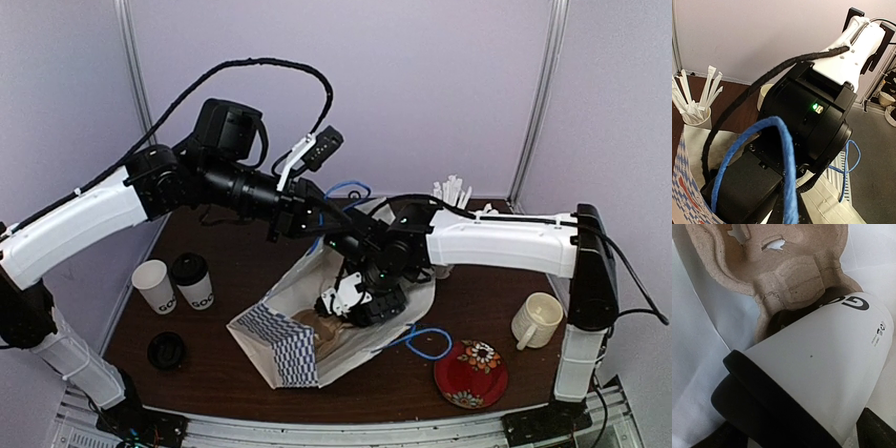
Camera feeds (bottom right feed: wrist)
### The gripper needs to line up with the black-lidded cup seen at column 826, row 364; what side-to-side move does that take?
right by 0.010 m

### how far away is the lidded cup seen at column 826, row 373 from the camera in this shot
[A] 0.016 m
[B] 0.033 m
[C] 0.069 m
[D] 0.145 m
C

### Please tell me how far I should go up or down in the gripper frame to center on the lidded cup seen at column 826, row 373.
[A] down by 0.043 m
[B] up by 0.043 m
B

